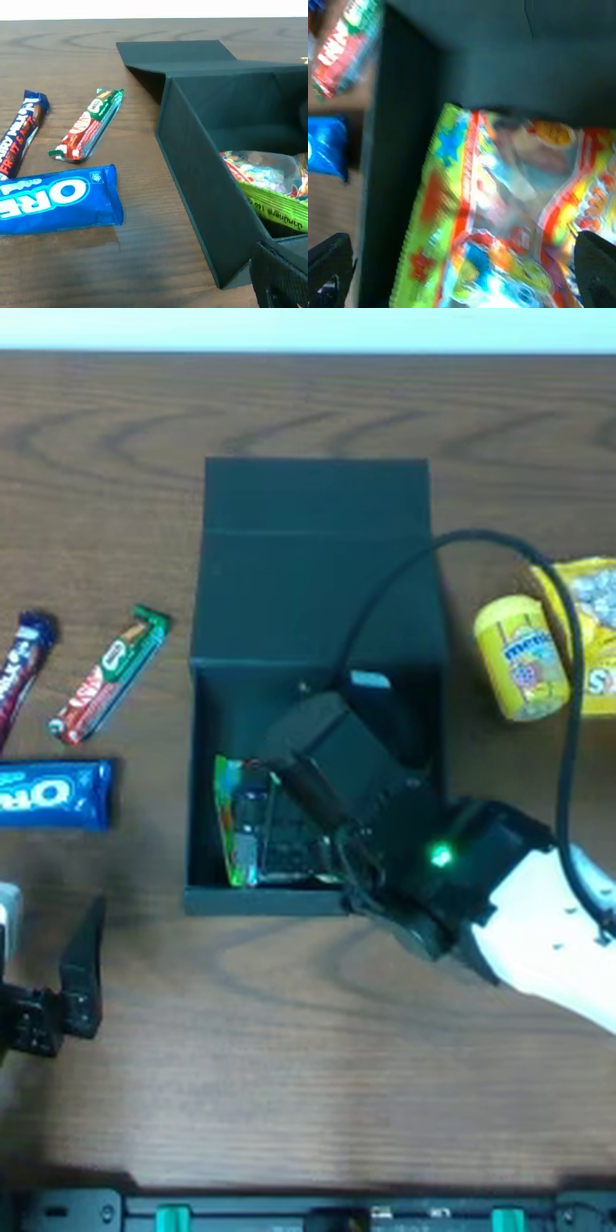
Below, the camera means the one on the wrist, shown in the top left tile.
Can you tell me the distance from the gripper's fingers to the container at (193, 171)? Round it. About 0.16 metres from the container at (193, 171).
